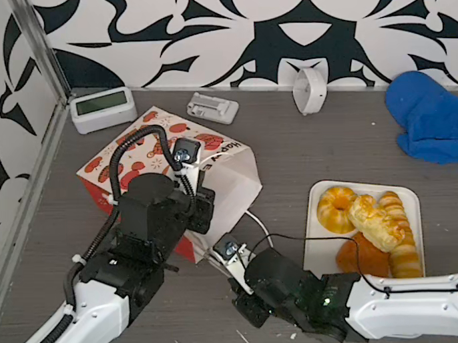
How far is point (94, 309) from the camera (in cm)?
53.8
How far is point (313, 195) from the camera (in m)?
1.029
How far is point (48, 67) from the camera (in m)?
1.183
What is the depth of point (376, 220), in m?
0.907
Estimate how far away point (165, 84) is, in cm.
125.6
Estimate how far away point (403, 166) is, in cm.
109.6
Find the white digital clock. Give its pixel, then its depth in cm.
(91, 112), 112.7 cm
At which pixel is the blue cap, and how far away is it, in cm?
(438, 125), 114.0 cm
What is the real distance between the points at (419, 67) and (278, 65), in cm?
34.4
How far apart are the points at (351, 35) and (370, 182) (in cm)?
34.3
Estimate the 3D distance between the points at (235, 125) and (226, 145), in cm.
27.2
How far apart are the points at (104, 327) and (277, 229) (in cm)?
48.2
